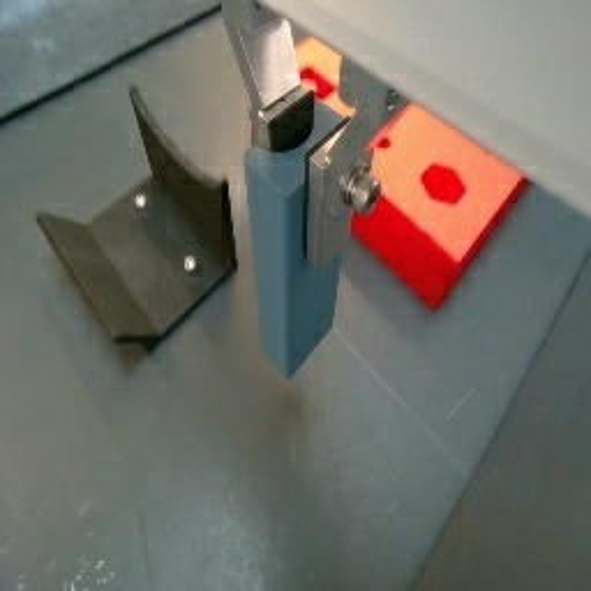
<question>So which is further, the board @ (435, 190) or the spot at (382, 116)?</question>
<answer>the board @ (435, 190)</answer>
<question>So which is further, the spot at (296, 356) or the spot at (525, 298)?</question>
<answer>the spot at (525, 298)</answer>
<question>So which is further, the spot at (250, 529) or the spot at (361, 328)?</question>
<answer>the spot at (361, 328)</answer>
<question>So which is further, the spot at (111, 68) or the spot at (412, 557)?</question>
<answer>the spot at (111, 68)</answer>
